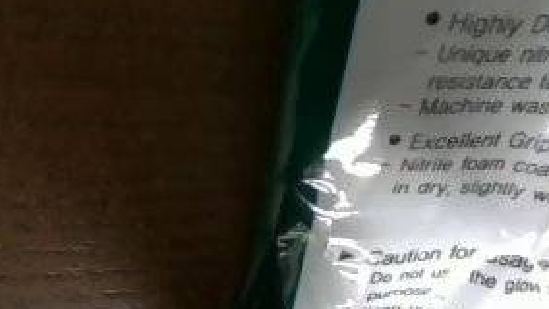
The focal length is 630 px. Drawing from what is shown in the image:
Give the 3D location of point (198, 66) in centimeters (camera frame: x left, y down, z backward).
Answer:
(0.9, -1.0, -7.4)

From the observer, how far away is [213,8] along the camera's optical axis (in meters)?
0.072

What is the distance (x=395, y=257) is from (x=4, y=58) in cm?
5.8

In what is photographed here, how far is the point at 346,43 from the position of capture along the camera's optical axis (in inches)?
2.90

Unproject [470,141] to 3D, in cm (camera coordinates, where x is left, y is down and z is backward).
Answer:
(-2.6, -0.2, -8.4)

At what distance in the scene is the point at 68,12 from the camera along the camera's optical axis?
68mm

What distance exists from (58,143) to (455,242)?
5.7 cm

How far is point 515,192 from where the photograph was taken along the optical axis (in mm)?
91

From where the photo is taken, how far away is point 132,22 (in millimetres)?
70

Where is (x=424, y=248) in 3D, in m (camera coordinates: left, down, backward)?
(-0.021, 0.013, -0.092)

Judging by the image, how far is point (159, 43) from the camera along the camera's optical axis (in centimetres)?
7.2

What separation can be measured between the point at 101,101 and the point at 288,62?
0.89 inches

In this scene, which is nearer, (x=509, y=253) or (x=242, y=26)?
(x=242, y=26)

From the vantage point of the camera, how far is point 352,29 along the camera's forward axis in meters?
0.073

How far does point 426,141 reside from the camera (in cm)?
8.3

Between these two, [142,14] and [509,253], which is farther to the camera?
[509,253]

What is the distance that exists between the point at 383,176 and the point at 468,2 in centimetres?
2.4

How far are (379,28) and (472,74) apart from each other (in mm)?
14

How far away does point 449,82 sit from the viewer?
0.079m
